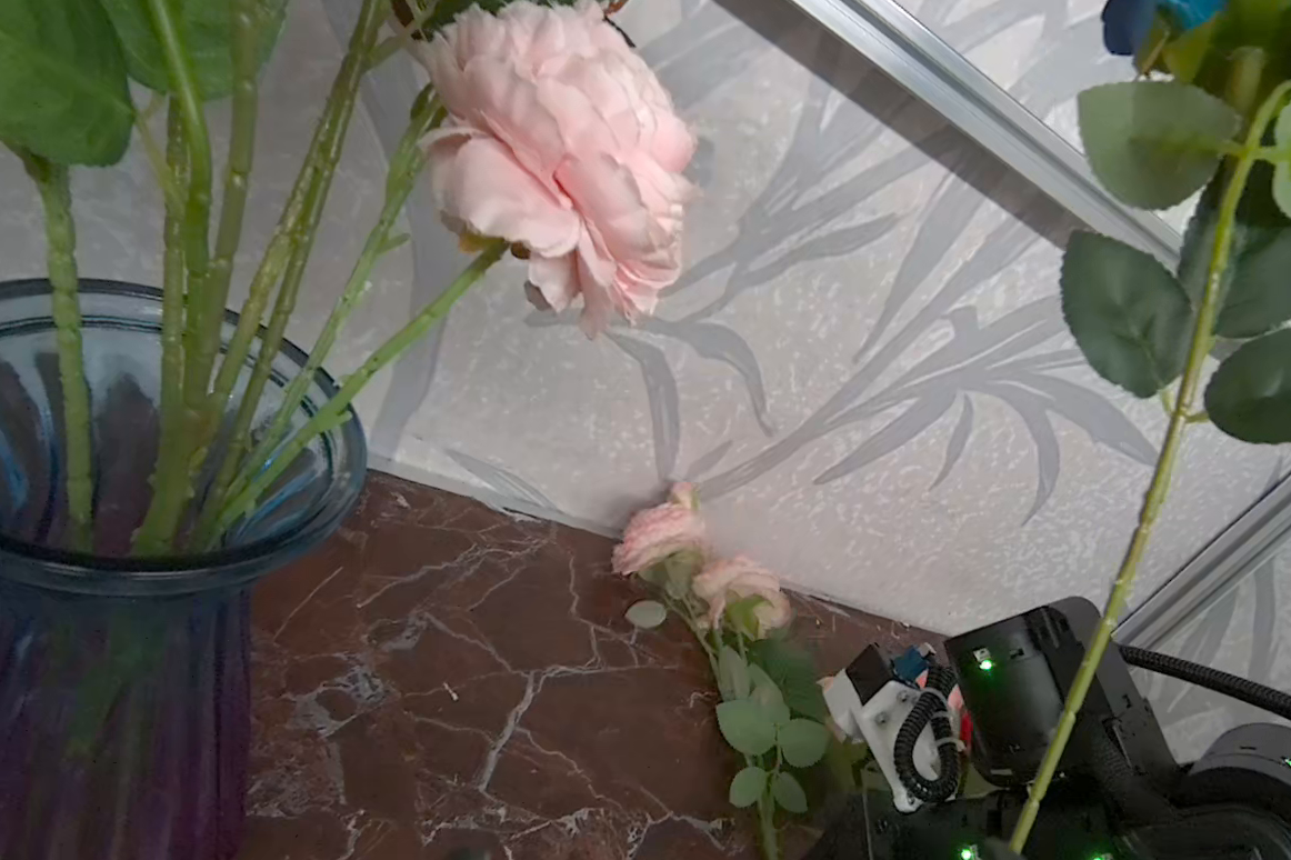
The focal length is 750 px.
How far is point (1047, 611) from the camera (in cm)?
33.2
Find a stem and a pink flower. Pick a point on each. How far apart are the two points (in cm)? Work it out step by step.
Stem: pixel (1264, 115), depth ≈ 15.1 cm
Pink flower: pixel (561, 142), depth ≈ 16.8 cm
Gap in the image plane ≈ 14.6 cm
Depth gap = 16.8 - 15.1 = 1.7 cm
Distance = √(gap in the image plane² + depth gap²) = √(14.6² + 1.7²) = 14.7 cm
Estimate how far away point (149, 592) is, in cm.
16.6
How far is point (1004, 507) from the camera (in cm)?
73.1
